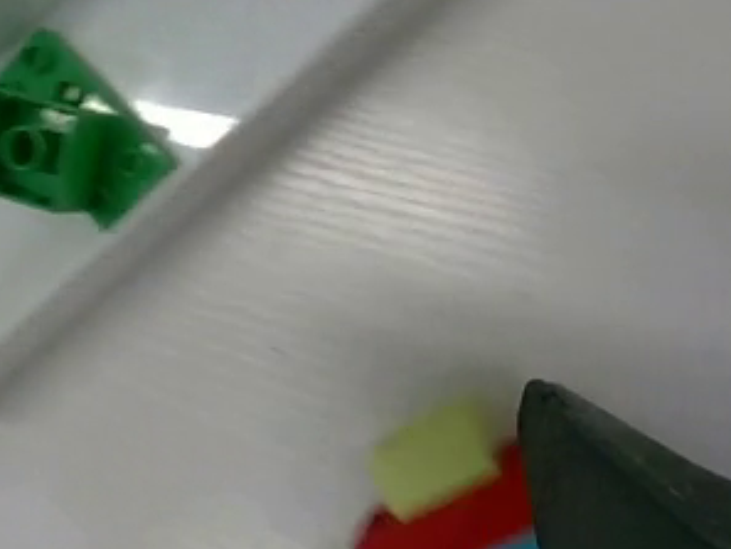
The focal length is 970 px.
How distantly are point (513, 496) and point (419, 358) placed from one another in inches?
2.08

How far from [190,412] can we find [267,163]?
0.276 feet

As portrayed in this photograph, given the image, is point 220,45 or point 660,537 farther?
point 220,45

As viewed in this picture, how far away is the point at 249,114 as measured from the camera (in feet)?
0.918

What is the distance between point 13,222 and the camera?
31.5 centimetres

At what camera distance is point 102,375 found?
315 millimetres

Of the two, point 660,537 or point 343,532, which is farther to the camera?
point 343,532

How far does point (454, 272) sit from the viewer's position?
0.293 m

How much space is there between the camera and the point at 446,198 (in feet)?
0.959

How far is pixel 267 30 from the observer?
296 millimetres

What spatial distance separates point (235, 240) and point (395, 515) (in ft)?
0.321

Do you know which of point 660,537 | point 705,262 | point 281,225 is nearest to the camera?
point 660,537

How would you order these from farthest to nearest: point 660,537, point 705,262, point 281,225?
point 281,225 → point 705,262 → point 660,537

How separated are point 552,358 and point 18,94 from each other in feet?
0.573

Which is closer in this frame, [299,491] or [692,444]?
[692,444]

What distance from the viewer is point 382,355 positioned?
0.980ft

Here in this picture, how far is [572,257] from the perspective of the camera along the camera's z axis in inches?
11.30

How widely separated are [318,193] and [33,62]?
3.99 inches

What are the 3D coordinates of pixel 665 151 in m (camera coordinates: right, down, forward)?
(0.084, -0.035, 0.281)

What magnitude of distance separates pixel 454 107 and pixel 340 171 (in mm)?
39

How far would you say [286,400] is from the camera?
305mm

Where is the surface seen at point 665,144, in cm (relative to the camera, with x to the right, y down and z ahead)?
(8.4, -3.7, 28.1)

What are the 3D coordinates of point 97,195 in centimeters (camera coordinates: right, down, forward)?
(-8.4, -2.5, 29.6)
